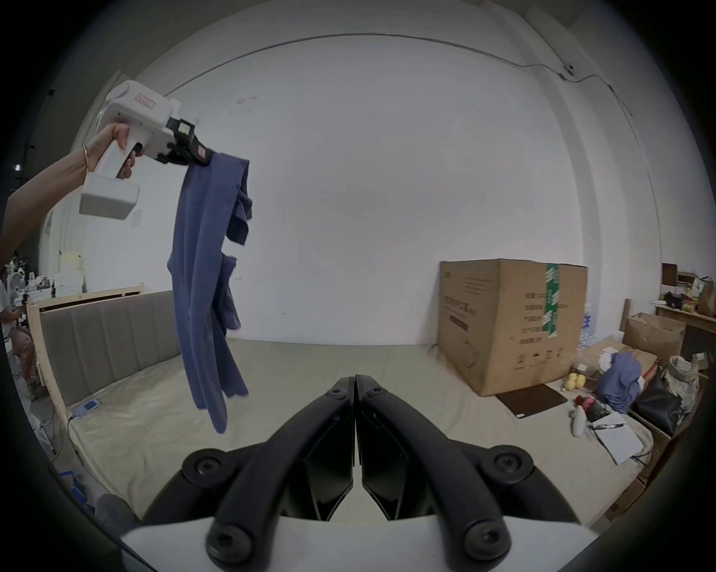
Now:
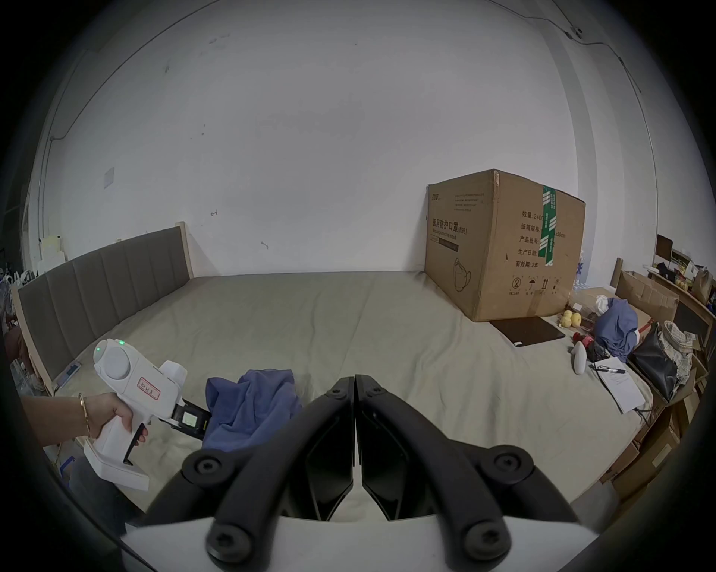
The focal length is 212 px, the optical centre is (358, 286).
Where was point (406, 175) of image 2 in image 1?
[420, 253]
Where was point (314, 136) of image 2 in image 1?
[336, 215]
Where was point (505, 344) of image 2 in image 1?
[508, 417]
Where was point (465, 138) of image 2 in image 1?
[475, 212]
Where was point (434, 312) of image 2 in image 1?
[445, 389]
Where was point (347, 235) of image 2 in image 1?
[365, 311]
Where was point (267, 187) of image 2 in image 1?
[292, 261]
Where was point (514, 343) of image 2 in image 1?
[516, 415]
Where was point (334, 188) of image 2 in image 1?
[354, 266]
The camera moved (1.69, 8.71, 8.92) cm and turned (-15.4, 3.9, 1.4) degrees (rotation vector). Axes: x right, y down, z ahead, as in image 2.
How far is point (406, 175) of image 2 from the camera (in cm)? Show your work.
Match in image 1: (420, 253)
Lens distortion: too large to triangulate
Depth: about 100.9 cm
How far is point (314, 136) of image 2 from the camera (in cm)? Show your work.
Match in image 1: (336, 215)
Lens distortion: too large to triangulate
Depth: about 91.8 cm
